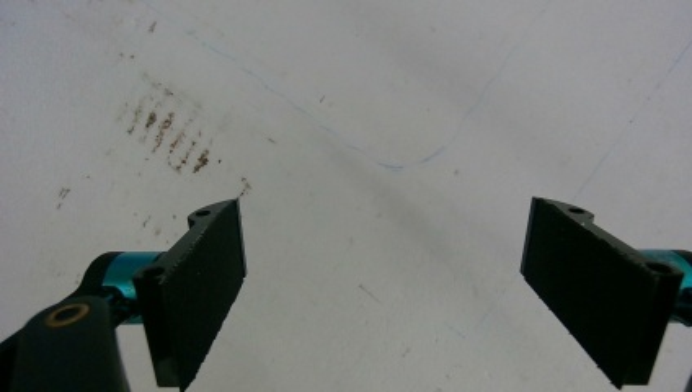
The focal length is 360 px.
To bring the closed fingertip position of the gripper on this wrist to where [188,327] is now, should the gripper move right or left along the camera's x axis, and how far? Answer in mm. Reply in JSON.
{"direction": "left", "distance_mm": 40}

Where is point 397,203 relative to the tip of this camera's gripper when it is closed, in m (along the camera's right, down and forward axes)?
(0.021, -0.002, 0.092)

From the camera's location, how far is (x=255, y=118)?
0.717 ft

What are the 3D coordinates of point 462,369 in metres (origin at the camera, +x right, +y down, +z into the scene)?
(0.066, 0.098, 0.198)

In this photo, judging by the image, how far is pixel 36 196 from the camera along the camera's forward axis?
24.2cm

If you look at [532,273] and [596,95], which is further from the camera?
[596,95]

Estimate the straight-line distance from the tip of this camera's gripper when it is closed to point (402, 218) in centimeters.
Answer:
9.5

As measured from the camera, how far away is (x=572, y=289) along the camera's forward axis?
0.280 feet

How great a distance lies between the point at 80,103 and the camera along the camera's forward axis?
0.781ft

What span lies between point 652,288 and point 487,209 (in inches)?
5.36

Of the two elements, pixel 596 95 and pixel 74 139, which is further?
pixel 74 139

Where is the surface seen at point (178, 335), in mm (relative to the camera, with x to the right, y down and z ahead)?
(-32, 27, 67)

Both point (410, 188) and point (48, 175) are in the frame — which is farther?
point (48, 175)

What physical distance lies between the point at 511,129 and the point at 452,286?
0.305 feet

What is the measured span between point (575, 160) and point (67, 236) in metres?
0.319

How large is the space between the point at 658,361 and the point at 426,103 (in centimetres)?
18.0

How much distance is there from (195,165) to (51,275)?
129 millimetres

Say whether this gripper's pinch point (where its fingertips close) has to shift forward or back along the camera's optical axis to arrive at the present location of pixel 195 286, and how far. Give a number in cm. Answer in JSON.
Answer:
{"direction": "back", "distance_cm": 3.7}

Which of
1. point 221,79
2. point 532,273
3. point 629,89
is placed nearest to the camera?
point 532,273

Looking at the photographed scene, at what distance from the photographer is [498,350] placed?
19.5cm

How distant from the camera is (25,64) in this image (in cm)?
24.5

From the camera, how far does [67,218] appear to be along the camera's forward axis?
0.782 feet

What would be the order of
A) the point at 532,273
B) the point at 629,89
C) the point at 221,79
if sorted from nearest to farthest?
the point at 532,273, the point at 629,89, the point at 221,79

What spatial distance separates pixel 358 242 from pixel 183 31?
174 millimetres

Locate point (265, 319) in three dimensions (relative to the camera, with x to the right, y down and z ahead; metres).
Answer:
(-0.049, 0.076, 0.216)

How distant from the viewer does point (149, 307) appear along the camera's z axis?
6.3 centimetres

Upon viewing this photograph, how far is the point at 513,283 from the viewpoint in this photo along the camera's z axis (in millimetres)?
194
